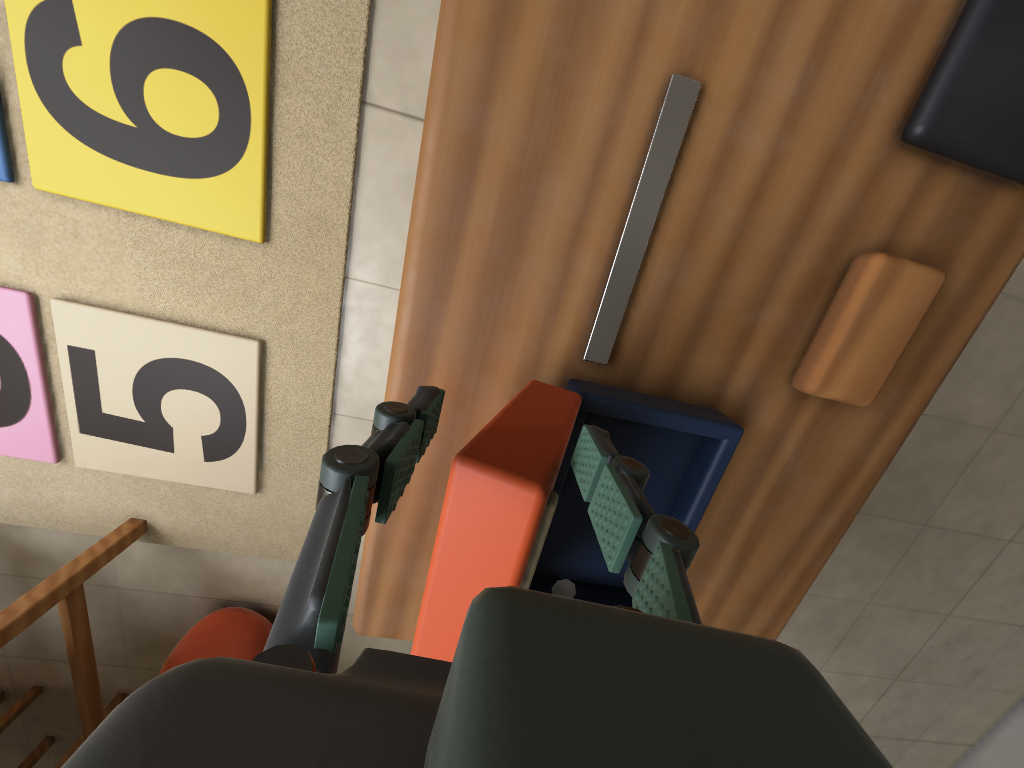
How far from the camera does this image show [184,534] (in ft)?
4.310

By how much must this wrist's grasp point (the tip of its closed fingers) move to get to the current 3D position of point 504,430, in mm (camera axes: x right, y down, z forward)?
(-3, -1, 41)

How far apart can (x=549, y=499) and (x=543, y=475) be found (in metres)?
0.017

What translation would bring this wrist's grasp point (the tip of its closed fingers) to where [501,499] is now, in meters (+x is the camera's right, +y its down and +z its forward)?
(-0.004, 0.026, 0.001)

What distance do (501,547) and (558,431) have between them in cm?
8.0

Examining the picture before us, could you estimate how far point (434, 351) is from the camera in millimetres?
352

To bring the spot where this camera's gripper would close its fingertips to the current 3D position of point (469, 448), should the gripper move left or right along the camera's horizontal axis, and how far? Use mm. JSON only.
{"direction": "left", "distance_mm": 20}

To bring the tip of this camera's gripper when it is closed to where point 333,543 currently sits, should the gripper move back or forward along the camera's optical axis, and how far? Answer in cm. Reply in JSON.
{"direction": "back", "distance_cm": 9.2}

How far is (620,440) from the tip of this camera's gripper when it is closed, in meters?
0.237

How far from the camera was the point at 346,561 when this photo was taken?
0.074 metres

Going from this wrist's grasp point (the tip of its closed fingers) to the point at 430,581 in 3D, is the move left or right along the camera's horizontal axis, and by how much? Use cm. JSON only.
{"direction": "left", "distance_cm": 4.3}

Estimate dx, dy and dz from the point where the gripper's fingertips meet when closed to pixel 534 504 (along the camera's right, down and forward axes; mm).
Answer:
(12, 27, -3)

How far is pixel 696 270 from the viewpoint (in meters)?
0.342

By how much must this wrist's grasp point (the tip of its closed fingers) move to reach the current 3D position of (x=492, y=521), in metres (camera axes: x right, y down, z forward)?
(-0.008, 0.038, 0.005)

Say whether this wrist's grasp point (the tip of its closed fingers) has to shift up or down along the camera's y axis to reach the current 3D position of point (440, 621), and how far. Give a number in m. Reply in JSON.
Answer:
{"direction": "down", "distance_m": 0.103}

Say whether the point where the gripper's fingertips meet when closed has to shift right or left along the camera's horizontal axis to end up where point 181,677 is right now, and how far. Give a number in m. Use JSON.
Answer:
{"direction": "left", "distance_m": 0.032}

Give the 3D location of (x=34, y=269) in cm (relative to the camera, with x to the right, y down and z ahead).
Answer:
(-132.9, -31.9, 100.7)

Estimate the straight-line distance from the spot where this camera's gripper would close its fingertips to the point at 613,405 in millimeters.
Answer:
183

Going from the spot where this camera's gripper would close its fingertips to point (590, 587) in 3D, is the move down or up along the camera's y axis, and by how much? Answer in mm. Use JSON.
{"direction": "down", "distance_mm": 214}
